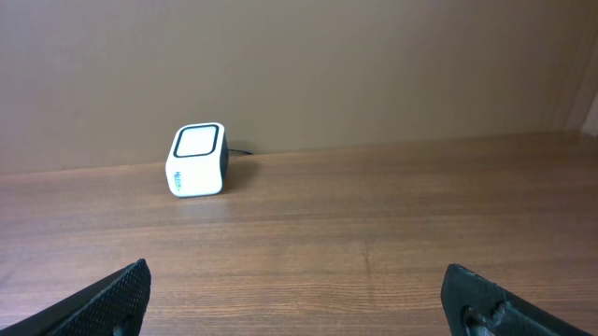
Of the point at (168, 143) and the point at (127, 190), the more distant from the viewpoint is the point at (168, 143).
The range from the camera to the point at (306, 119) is 60.6 cm.
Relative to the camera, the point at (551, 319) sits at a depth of 6.1 cm.
